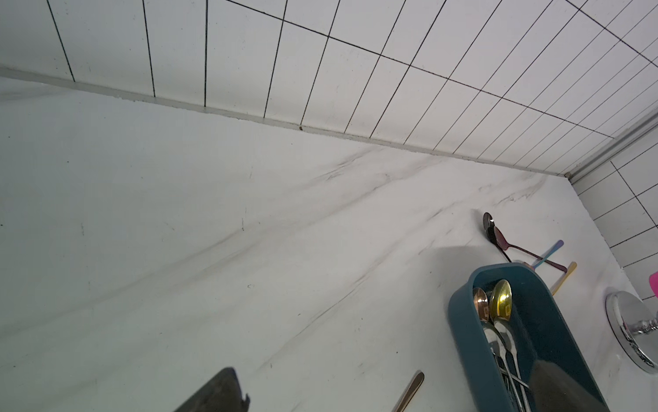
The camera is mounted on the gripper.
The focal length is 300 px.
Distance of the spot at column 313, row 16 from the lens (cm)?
36.3
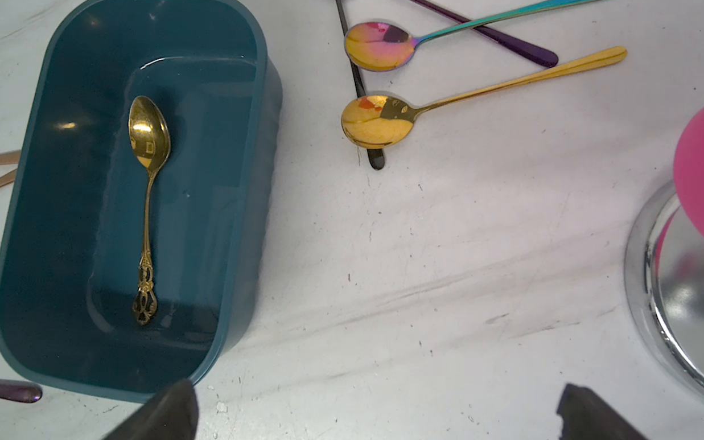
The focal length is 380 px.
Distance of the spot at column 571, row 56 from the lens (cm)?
26.4
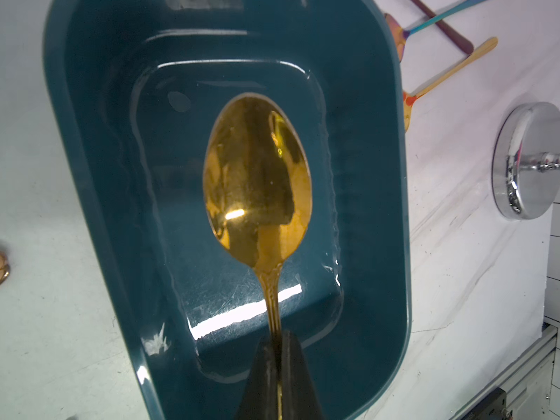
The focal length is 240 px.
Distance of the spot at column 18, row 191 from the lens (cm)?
12.1
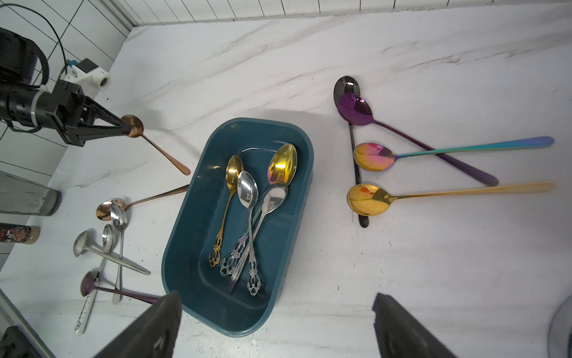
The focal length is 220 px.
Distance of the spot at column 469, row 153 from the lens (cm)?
27.8
